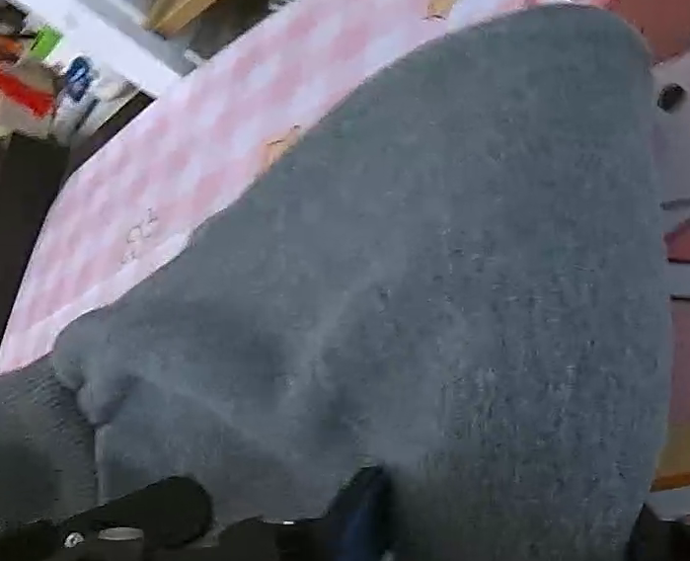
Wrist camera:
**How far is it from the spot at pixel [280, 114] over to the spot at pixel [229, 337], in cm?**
24.9 cm

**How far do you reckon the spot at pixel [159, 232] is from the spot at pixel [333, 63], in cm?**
15.0 cm

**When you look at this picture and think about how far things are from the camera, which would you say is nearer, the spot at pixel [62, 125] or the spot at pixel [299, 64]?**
the spot at pixel [299, 64]

